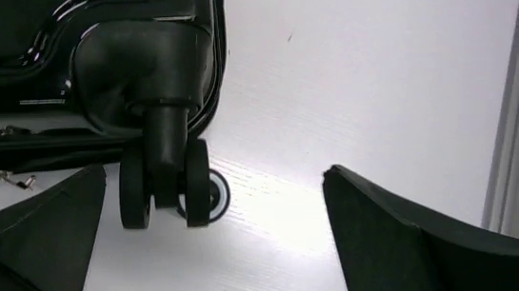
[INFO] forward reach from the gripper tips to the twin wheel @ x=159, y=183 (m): 0.024
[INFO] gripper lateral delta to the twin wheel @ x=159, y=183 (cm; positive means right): -3.0
